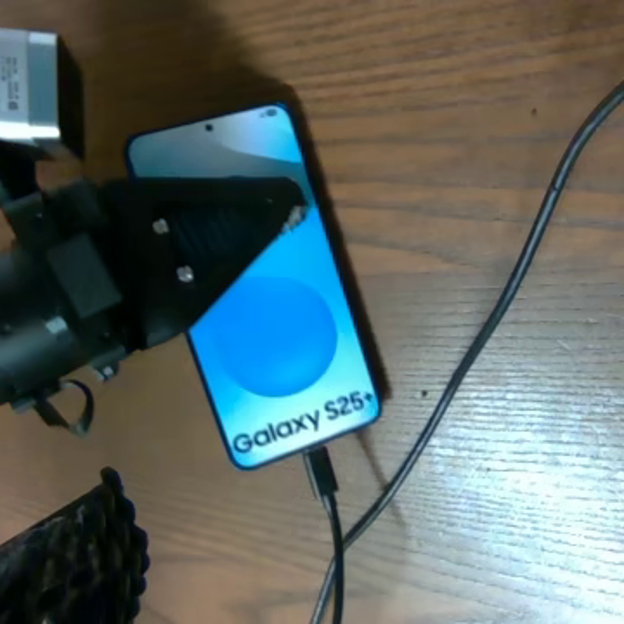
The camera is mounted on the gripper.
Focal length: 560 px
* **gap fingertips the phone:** 17.6 centimeters
